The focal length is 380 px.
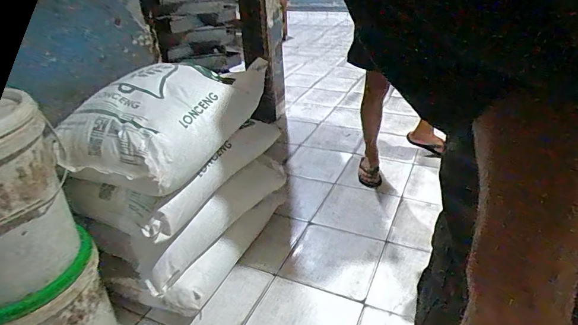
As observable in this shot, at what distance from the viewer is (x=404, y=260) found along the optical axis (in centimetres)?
130.9

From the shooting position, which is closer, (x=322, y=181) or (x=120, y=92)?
(x=120, y=92)

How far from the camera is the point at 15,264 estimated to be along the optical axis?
0.711 meters

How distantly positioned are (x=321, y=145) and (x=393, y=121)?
1.404 ft

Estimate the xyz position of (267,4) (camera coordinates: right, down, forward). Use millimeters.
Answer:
(-112, -837, 2016)

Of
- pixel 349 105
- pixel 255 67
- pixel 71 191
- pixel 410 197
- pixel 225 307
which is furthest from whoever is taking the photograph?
pixel 349 105

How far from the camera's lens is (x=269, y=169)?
1.417 m

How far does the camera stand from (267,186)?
1.434 m

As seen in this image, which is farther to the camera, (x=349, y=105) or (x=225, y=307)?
(x=349, y=105)

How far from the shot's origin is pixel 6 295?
2.389 feet

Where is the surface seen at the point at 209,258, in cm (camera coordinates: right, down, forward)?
(-24.6, 29.8, 118.5)

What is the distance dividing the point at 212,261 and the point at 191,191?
0.280m

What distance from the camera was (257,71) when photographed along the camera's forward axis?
1.310m

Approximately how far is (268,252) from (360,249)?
1.096ft

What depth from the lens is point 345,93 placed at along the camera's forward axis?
278.6cm

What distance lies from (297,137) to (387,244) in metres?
0.958

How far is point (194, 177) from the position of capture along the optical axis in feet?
3.367

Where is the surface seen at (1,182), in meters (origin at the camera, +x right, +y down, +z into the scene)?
(-0.469, 0.033, 0.622)

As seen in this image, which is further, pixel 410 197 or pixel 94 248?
pixel 410 197

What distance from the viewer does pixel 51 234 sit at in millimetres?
773

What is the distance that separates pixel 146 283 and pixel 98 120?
455 mm

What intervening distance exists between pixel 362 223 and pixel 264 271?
1.508 ft

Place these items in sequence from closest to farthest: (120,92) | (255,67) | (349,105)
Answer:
(120,92) → (255,67) → (349,105)
